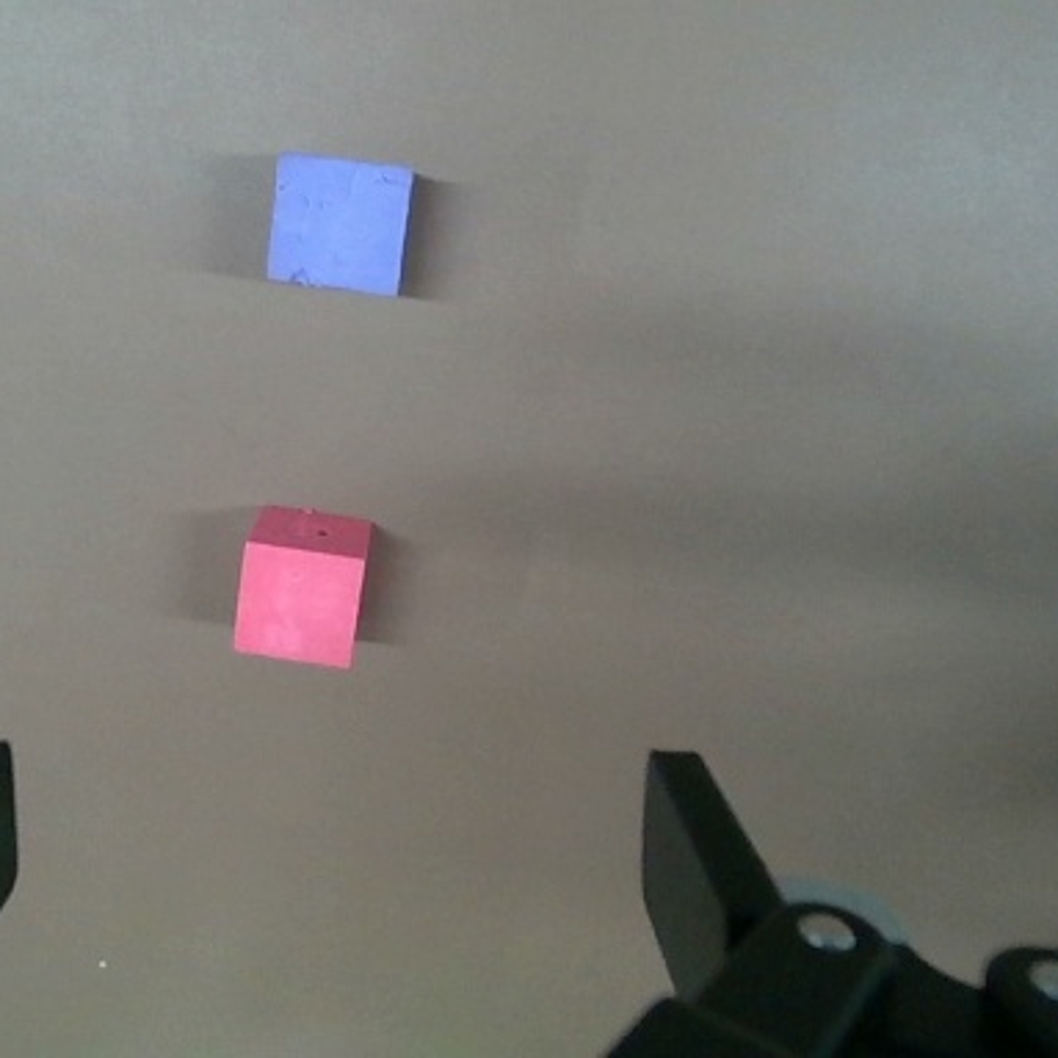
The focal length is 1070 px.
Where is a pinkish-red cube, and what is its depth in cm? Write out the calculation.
Location: (302, 589)
Endpoints: (289, 658), (314, 511)
Size in pixels = √((314 - 289)² + (658 - 511)²) = 149 px
Physical size ≈ 7.8 cm
Distance from the camera = focal length · physical size / size in pixels = 1070 · 7.8 / 149 = 56.0 cm
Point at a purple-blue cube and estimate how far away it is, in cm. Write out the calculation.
Location: (338, 227)
Endpoints: (271, 215), (411, 233)
Size in pixels = √((411 - 271)² + (233 - 215)²) = 141 px
Physical size ≈ 6.4 cm
Distance from the camera = focal length · physical size / size in pixels = 1070 · 6.4 / 141 = 48.6 cm
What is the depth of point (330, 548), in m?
0.537
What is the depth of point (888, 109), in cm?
53.4
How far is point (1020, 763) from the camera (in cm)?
60.5
